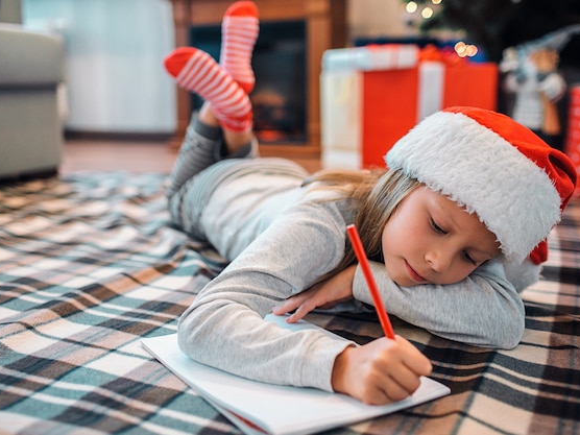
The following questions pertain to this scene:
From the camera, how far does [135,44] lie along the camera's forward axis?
3.09 m

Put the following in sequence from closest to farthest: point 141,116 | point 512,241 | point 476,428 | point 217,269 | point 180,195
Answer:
point 476,428
point 512,241
point 217,269
point 180,195
point 141,116

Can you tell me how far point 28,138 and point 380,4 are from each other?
160 centimetres

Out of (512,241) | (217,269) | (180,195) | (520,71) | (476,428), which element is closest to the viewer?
(476,428)

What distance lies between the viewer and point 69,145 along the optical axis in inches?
118

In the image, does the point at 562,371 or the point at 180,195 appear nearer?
the point at 562,371

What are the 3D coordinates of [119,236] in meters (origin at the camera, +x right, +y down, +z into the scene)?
(-0.35, 0.04, 1.20)

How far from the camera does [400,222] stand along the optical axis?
68 centimetres

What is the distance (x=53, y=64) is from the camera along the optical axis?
5.81ft

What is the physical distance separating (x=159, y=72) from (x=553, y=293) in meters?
2.59

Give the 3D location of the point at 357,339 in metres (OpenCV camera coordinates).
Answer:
(0.08, 0.15, 0.71)

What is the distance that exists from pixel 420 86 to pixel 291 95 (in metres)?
1.02

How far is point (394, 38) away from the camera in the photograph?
2.36m

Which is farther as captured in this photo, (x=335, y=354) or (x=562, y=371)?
(x=562, y=371)

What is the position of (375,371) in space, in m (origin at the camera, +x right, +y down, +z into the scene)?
(0.07, 0.14, 0.52)

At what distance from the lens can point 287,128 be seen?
2.76m

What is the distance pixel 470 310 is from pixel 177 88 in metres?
2.33

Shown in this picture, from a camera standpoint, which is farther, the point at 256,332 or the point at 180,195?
the point at 180,195

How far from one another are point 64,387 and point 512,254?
497 millimetres

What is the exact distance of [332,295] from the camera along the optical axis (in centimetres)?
75

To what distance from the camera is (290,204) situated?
0.81 m

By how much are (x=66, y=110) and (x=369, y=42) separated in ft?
5.78

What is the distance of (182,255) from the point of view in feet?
3.40
